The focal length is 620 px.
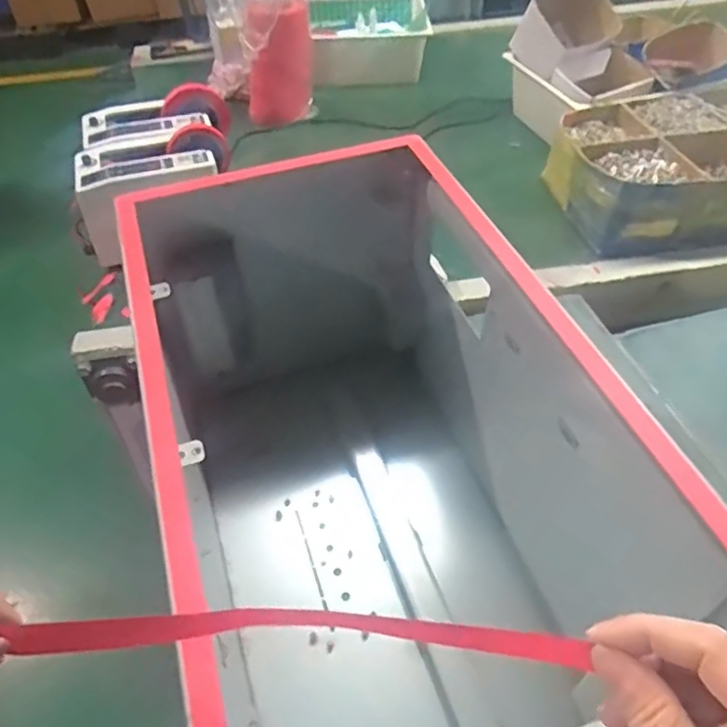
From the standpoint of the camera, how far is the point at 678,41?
1164 mm

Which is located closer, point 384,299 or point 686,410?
point 384,299

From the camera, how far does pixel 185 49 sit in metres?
1.593

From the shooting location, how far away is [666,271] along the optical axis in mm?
947

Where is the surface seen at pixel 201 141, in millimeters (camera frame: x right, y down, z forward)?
(-265, -362, 1012)

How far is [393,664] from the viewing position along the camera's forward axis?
0.593 metres

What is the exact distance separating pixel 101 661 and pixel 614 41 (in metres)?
1.567

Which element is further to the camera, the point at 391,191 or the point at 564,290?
the point at 564,290

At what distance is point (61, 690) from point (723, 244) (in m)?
1.419

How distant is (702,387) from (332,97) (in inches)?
37.99

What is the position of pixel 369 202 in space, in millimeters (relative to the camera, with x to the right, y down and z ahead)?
(6, -171, 663)

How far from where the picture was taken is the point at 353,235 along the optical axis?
27.28 inches

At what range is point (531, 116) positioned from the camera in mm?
1284

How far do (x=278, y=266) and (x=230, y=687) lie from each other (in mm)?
426

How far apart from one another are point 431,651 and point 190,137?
0.834 metres

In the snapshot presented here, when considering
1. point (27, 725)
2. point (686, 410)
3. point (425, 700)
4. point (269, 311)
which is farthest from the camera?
point (27, 725)

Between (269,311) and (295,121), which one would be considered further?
(295,121)

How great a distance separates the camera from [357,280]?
73.1 centimetres

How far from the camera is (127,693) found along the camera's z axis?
1.189 meters

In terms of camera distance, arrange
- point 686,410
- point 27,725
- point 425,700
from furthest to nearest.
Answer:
point 27,725 > point 686,410 > point 425,700

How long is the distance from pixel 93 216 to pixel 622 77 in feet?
3.264

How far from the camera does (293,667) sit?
0.590 meters

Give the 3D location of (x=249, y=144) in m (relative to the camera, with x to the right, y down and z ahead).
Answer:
(-0.243, -0.464, 1.319)
